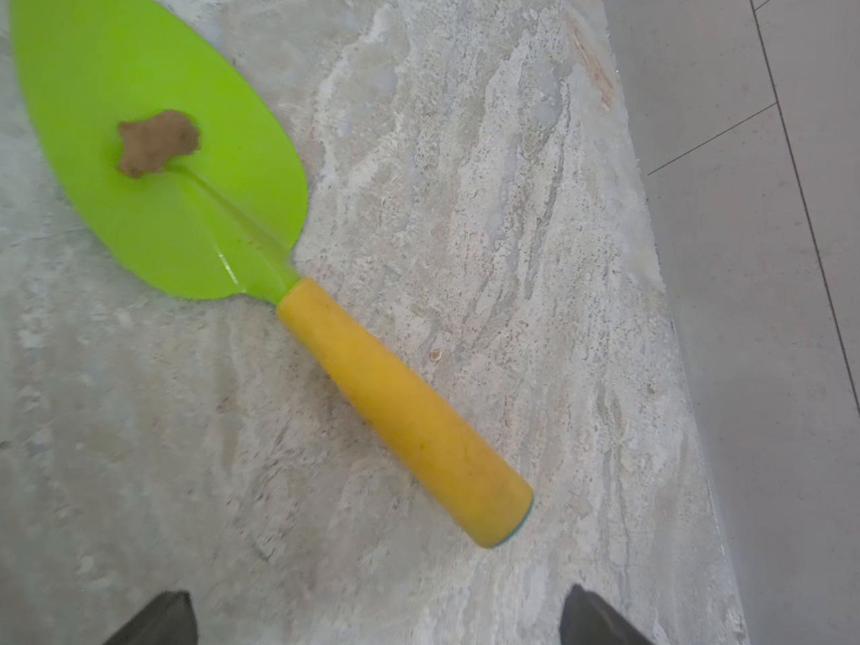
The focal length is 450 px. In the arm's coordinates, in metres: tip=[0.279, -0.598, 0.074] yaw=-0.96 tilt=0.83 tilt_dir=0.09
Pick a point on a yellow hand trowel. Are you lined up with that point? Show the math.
Yellow hand trowel: at (199, 225)
Going straight down, the gripper lands at: (298, 562)
Error right in the image ~ -0.038 m
Error up in the image ~ 0.095 m
Image right, in the arm's axes = (cos(yaw), sin(yaw)) = (cos(-0.96), sin(-0.96)) = (0.574, -0.819)
Image up, in the arm's axes = (-sin(yaw), cos(yaw)) = (0.819, 0.574)
Move = error right * image right + error up * image up = -0.038 * (0.574, -0.819) + 0.095 * (0.819, 0.574) = (0.056, 0.086) m
Target = tip + move = (0.279, -0.598) + (0.056, 0.086) = (0.335, -0.512) m
Length of the move = sqrt(0.056**2 + 0.086**2) = 0.103 m
Lined up (within 0.02 m)? 0.103 >= 0.02, so no
